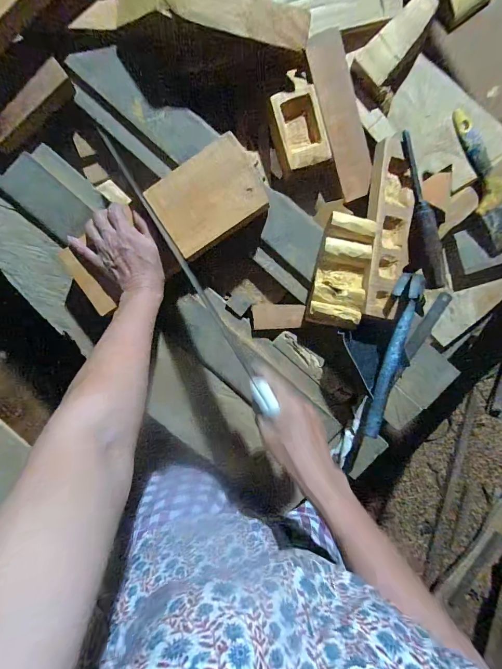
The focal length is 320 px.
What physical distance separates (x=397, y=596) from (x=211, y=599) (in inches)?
8.04

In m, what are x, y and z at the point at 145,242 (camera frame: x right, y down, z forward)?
(-0.133, -0.115, 0.406)

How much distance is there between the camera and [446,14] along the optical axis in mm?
1083

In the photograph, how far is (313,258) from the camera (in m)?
0.48

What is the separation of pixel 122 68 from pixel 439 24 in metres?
1.25

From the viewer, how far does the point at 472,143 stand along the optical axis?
0.45 m

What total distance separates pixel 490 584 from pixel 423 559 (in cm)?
26.6

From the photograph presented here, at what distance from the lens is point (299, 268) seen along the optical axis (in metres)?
0.48

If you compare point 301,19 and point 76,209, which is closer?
point 301,19

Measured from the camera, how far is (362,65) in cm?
45.3

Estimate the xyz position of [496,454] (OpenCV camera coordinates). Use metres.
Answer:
(0.940, 0.460, 1.240)

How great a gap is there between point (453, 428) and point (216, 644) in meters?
1.34

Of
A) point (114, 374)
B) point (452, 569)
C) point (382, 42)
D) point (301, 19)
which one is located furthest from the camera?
point (452, 569)

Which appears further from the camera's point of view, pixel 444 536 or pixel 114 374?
pixel 444 536

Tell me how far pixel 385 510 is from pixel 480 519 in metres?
0.36

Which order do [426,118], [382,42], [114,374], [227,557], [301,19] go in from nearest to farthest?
[114,374]
[227,557]
[301,19]
[382,42]
[426,118]

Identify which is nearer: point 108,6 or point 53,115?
point 108,6

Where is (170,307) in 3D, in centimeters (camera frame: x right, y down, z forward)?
(-12.3, -4.2, 49.3)

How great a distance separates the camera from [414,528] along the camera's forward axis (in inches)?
49.11

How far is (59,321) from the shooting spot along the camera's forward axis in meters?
0.51

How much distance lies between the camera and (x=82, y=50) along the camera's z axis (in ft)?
1.48

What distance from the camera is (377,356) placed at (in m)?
0.50
